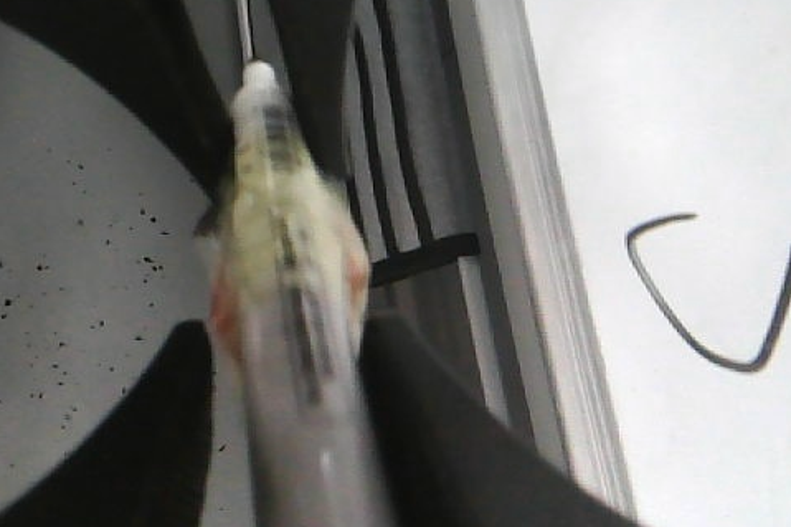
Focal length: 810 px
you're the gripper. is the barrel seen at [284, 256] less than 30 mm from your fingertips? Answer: yes
